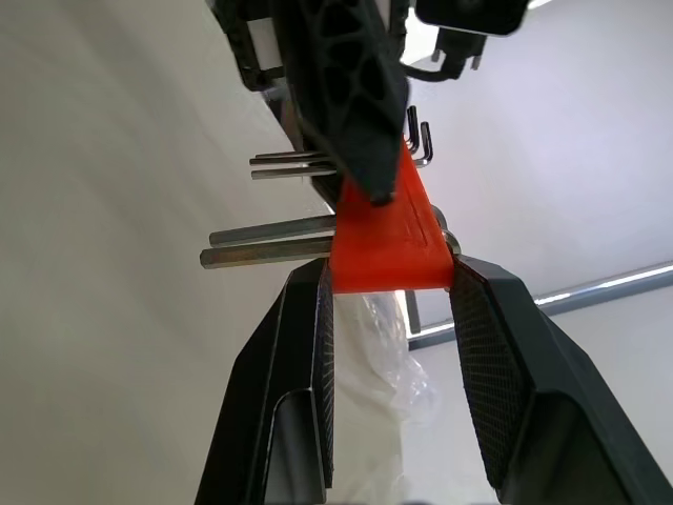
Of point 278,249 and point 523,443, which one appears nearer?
point 523,443

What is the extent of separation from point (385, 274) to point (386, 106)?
0.036 m

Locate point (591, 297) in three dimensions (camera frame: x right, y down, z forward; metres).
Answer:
(0.510, 0.087, 0.807)

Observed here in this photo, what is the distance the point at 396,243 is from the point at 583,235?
88.5 centimetres

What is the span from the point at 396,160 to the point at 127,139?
297 millimetres

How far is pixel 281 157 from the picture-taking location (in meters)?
0.124

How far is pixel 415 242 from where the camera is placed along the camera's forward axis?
0.323ft

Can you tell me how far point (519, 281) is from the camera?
2.98 inches

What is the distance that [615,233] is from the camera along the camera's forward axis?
0.809 meters

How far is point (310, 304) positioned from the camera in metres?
0.075

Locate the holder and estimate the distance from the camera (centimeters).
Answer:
[388, 246], 9.8 centimeters

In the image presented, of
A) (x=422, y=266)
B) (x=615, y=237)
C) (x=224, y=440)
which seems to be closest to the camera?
(x=224, y=440)

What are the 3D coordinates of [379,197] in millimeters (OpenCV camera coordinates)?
(11, -13, 94)

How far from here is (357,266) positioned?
95 mm

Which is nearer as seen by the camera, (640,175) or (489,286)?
(489,286)

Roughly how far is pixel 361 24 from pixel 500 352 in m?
0.066

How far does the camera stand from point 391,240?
10.0 cm

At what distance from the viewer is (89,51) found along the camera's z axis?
315 millimetres
